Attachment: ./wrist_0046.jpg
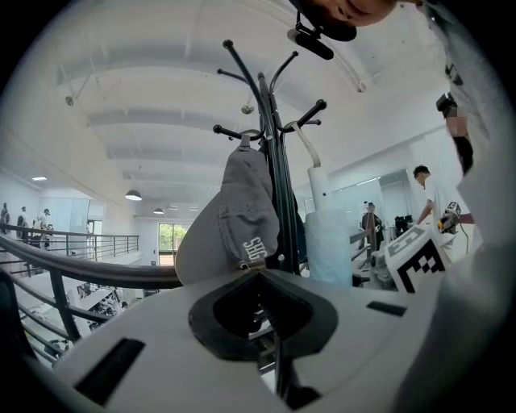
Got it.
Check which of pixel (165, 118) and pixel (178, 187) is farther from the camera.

pixel (178, 187)

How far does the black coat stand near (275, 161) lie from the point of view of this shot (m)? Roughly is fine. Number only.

0.2

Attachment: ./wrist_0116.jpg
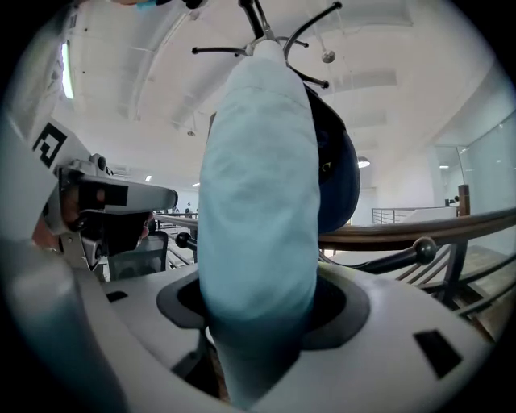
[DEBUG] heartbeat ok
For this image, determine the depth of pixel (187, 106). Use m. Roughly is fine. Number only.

2.4

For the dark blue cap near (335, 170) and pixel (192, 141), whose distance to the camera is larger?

pixel (192, 141)

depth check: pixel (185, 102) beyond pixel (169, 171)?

no

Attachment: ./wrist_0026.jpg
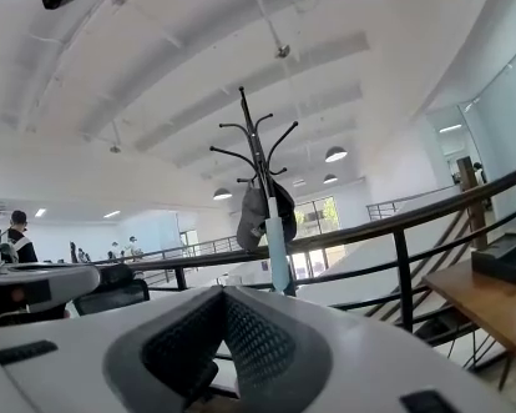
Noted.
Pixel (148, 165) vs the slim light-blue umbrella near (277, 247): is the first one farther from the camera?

yes

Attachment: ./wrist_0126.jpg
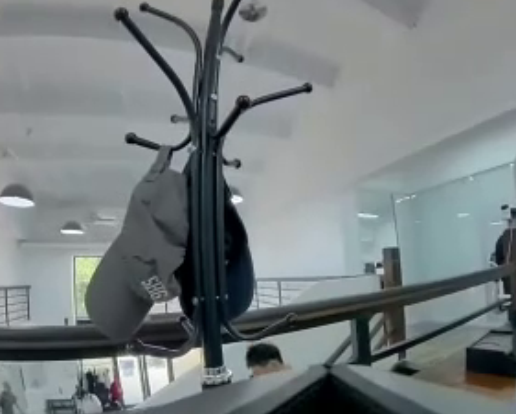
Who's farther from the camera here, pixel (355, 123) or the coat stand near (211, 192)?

pixel (355, 123)

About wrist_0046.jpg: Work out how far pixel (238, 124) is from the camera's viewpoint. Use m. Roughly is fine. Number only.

2.8

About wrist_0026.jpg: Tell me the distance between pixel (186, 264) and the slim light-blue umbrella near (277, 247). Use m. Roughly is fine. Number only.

0.8

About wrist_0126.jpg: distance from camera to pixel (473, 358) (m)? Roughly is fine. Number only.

0.7

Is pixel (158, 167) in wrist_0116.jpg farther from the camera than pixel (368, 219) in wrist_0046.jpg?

yes

